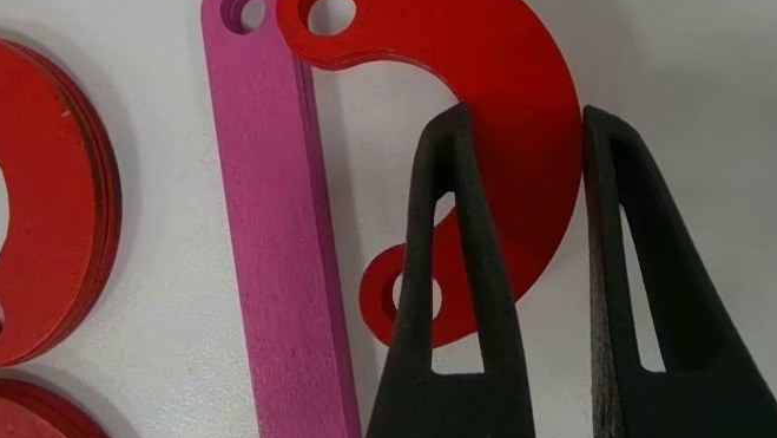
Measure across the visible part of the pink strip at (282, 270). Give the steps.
Real size ≈ 1.9 cm
Endpoints: (236, 277), (337, 262)
Size in the image = √((337 − 236)² + (277 − 262)²) = 102 px
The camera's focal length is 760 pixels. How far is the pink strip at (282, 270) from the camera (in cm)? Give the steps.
Distance from the camera = focal length × real size ÷ size in the image = 760 × 1.9 ÷ 102 = 14.2 cm
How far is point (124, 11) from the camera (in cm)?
15.5
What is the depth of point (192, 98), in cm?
15.2
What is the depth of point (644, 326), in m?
0.136
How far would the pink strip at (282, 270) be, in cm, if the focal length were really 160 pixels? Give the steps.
Distance from the camera = focal length × real size ÷ size in the image = 160 × 1.9 ÷ 102 = 3.0 cm
